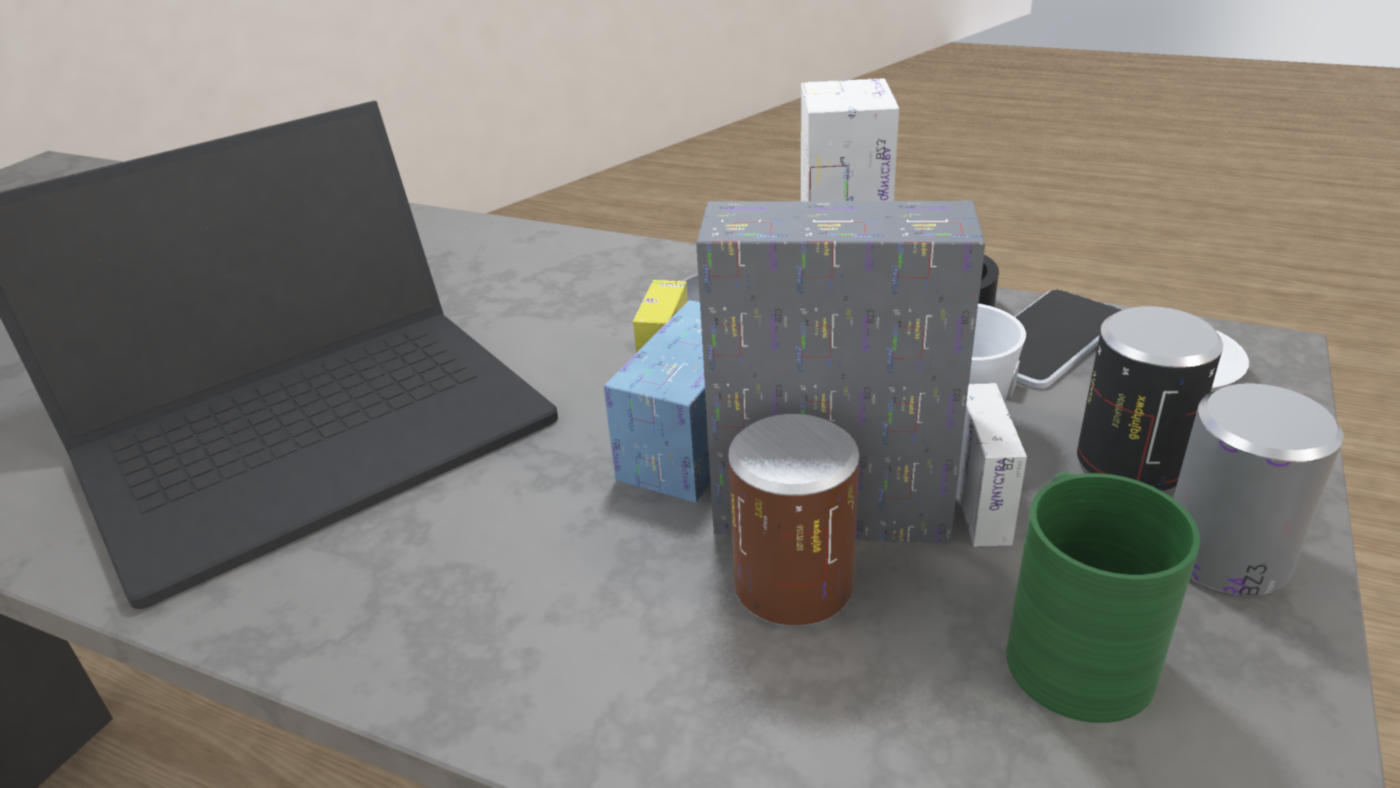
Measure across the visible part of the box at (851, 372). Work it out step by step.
Actual size: about 15.5 cm
Edge pixels: (704, 372), (969, 372)
Size in the image = 969 - 704 = 265 px
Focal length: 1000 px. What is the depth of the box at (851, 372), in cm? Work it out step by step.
Depth = focal length * actual size / size in the image = 1000 * 15.5 / 265 = 58.5 cm
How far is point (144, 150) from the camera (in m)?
2.690
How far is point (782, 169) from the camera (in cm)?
370.3
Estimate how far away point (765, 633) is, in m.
0.596
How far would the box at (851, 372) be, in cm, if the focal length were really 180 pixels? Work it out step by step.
Depth = focal length * actual size / size in the image = 180 * 15.5 / 265 = 10.5 cm
